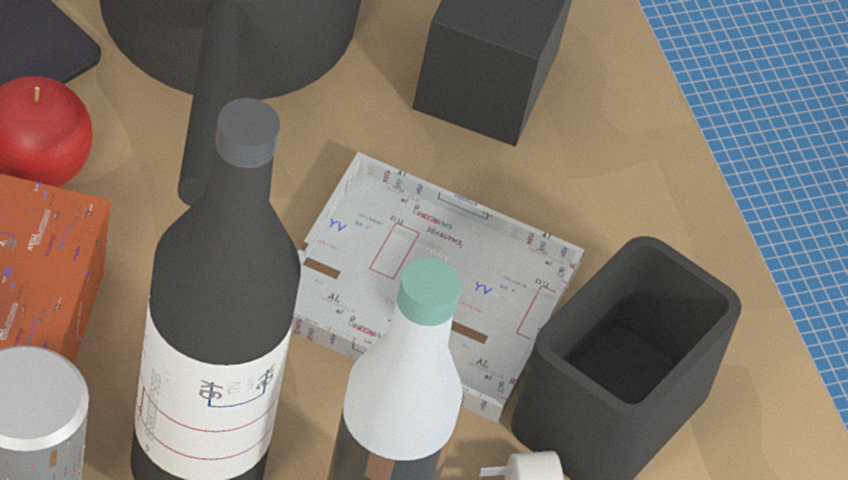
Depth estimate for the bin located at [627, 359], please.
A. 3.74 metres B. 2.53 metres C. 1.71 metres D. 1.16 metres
C.
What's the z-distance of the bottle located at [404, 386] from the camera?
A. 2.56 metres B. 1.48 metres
B.
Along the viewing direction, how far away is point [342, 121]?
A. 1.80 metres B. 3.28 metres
A.
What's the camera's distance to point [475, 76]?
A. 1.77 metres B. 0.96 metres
A.
